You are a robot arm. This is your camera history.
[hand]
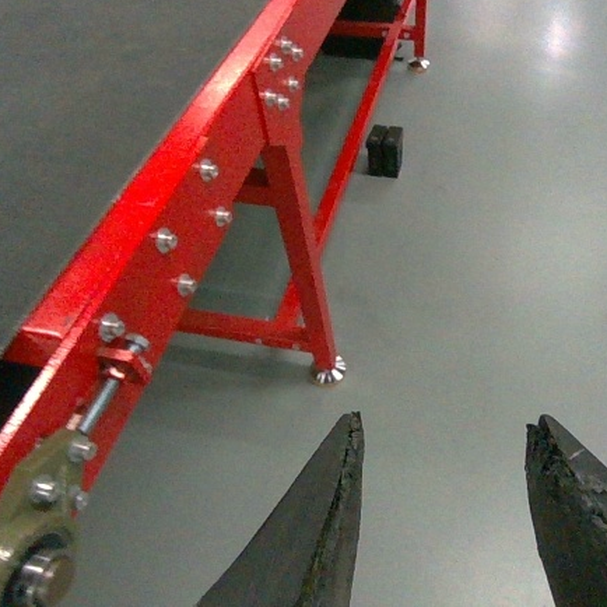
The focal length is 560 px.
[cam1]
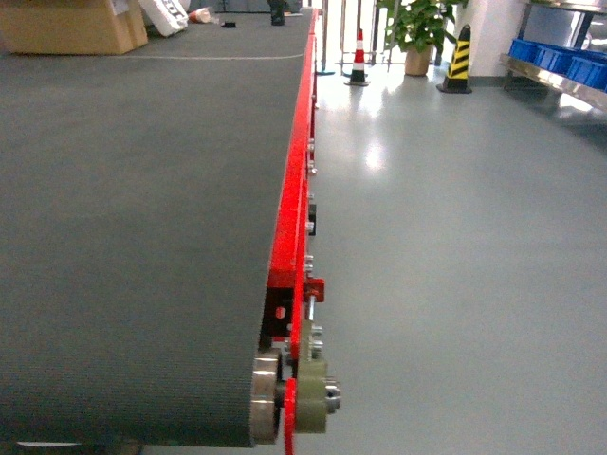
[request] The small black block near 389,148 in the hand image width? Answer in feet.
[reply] 0.3 feet
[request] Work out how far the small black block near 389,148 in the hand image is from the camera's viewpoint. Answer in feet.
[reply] 5.3 feet
